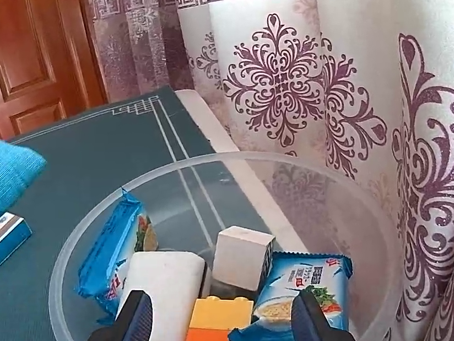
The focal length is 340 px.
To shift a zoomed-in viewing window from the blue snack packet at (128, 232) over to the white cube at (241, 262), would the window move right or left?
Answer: right
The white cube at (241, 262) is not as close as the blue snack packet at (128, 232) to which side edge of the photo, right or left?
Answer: left
